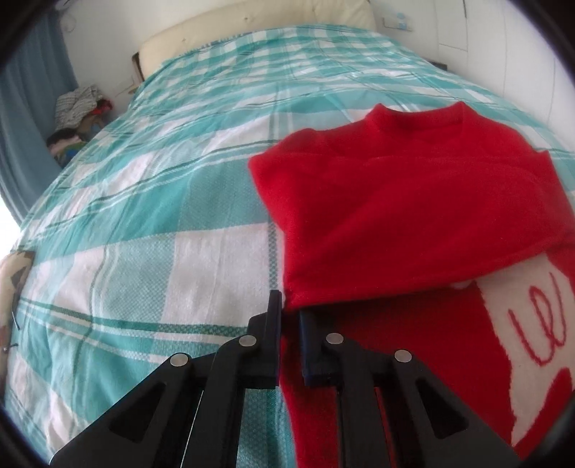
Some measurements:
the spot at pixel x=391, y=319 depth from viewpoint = 0.097 m
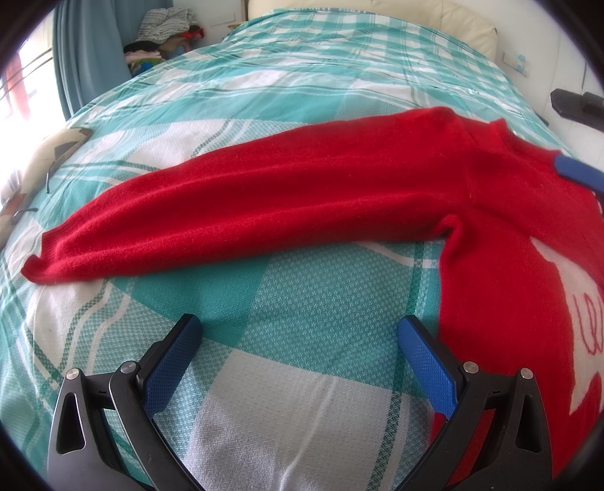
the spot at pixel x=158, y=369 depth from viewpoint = 0.061 m
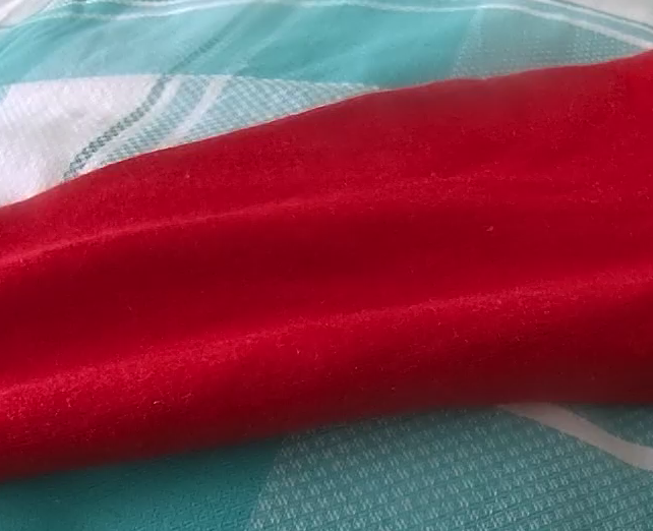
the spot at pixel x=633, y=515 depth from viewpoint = 0.093 m
